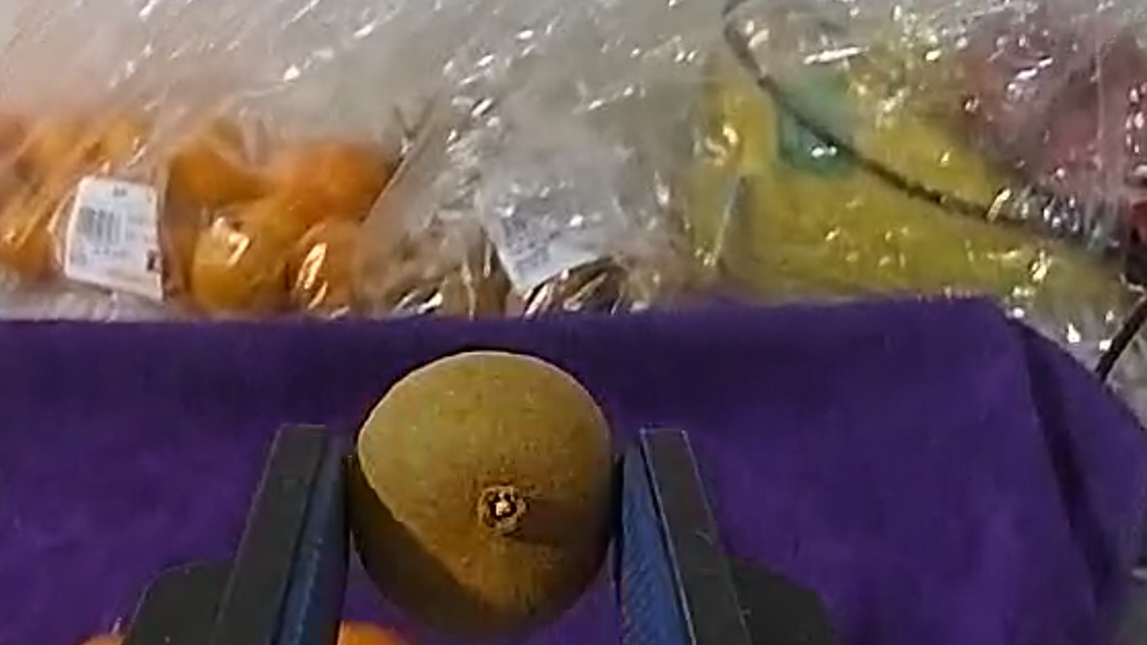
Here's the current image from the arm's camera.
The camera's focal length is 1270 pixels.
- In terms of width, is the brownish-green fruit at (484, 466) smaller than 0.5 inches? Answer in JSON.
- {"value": false}
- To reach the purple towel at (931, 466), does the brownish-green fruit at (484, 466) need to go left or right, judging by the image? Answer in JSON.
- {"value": "right"}
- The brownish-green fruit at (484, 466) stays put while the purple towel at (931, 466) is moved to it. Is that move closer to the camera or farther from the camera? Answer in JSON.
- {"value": "closer"}
